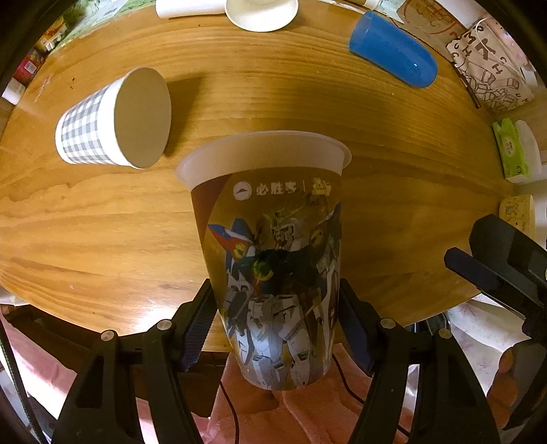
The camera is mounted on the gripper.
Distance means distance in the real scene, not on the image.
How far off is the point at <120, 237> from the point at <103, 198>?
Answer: Around 3.8 centimetres
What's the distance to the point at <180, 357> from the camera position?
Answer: Around 6.0 centimetres
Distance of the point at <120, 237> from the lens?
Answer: Around 13.6 centimetres
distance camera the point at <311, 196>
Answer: Around 7.3 centimetres
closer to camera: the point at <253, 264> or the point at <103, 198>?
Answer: The point at <253, 264>
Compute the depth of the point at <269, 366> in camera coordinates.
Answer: Around 8.0 centimetres
